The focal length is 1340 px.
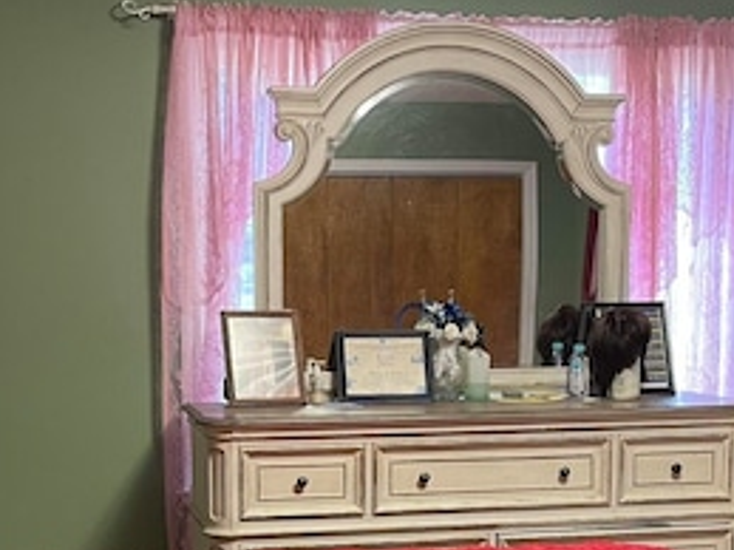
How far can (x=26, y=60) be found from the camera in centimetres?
374

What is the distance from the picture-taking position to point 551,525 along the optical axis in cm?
354

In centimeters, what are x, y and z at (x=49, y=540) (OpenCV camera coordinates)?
(-91, 76, 376)

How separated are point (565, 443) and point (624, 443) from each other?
0.56ft

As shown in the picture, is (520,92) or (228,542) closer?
(228,542)

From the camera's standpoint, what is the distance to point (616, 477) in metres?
3.60

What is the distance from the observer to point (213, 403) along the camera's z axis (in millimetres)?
3684

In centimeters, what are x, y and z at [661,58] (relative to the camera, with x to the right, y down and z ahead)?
(87, -63, 412)

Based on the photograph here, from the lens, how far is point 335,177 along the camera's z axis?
3870 mm

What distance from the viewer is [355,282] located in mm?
3859

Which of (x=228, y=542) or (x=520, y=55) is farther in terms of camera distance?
(x=520, y=55)

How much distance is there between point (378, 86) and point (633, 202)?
850mm

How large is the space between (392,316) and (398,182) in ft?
1.24

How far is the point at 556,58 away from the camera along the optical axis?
408cm

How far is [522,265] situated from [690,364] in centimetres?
63

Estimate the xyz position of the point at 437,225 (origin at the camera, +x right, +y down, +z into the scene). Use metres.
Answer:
(0.20, -0.14, 3.91)

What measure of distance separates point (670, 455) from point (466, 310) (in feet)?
2.31

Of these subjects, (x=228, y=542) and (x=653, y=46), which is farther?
(x=653, y=46)

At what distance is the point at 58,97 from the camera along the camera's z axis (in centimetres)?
376

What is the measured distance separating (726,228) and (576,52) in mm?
700

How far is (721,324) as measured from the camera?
4.16 metres
